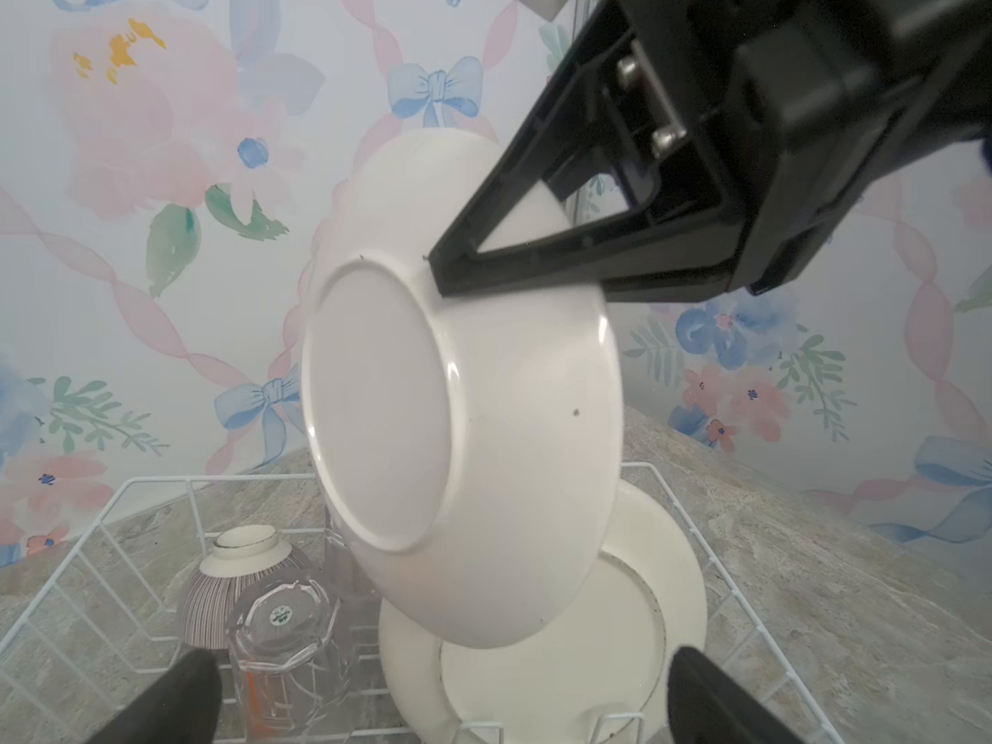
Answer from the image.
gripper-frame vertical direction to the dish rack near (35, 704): Down.
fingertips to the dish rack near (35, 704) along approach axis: 15.9 cm.
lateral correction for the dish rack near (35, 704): Left.
